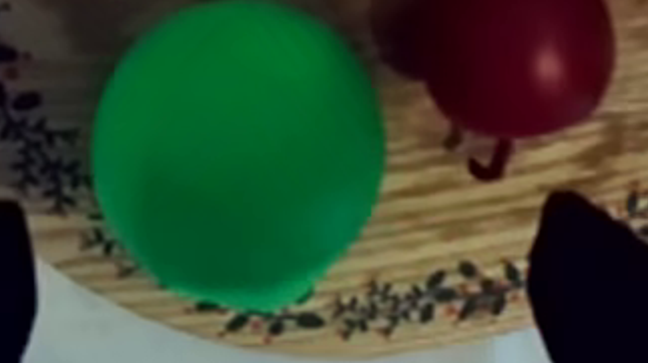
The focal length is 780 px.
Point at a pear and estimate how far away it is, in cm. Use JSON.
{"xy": [235, 149], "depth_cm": 15.7}
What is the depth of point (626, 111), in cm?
23.5
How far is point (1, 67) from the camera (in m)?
0.19
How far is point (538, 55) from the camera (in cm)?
17.0
